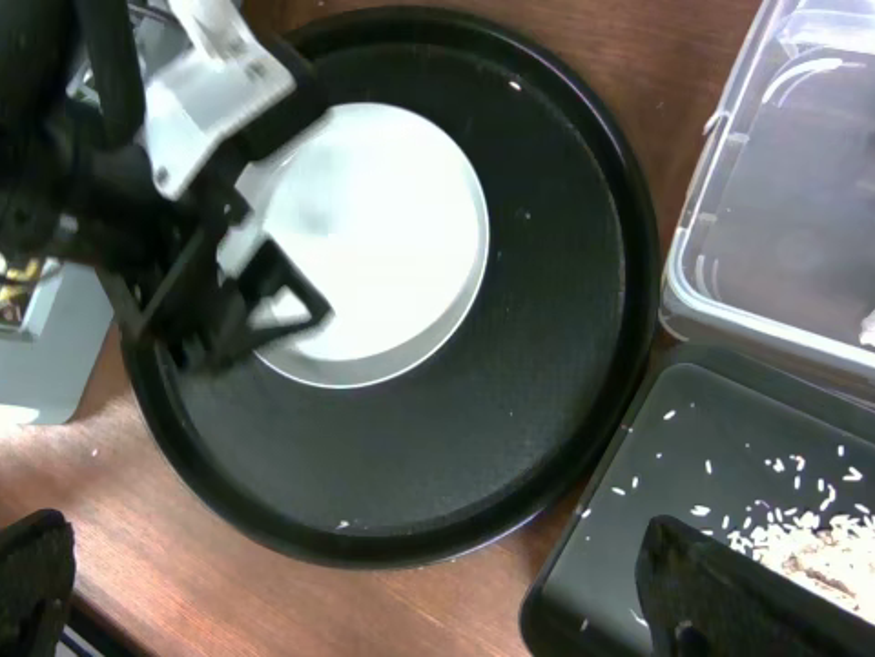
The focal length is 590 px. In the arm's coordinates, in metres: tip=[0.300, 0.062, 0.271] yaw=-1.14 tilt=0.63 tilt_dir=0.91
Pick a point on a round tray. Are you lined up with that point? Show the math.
Round tray: at (387, 473)
Spot straight below the gripper: (501, 440)
Gap right in the image ≈ -0.072 m
Gap up in the image ≈ -0.023 m
Image right, in the arm's axes = (cos(yaw), sin(yaw)) = (cos(-1.14), sin(-1.14)) = (0.418, -0.909)
Image up, in the arm's axes = (-sin(yaw), cos(yaw)) = (0.909, 0.418)
Move = gap right · image right + gap up · image up = -0.072 · (0.418, -0.909) + (-0.023) · (0.909, 0.418) = (-0.051, 0.056) m
Goal = tip + move = (0.300, 0.062) + (-0.051, 0.056) = (0.249, 0.118) m
Length of the move = √((-0.051)² + 0.056²) = 0.076 m
Lined up (within 0.02 m)? 0.076 ≥ 0.02, so no
